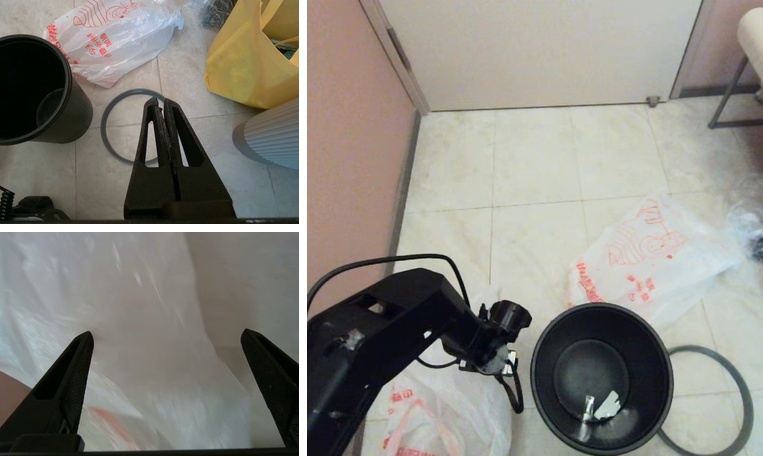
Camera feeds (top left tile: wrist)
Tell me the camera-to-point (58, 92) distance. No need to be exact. Maybe 27 inches.
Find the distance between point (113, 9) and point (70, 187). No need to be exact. roughly 24 inches
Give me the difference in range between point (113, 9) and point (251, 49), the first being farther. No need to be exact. It's 8 inches deeper.
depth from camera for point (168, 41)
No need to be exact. That's 29 inches.
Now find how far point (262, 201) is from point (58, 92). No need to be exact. It comes to 29 inches.
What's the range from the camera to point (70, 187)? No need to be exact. Approximately 25 inches.
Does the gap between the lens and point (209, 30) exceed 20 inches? yes
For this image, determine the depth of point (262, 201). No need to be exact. 24 inches, roughly.
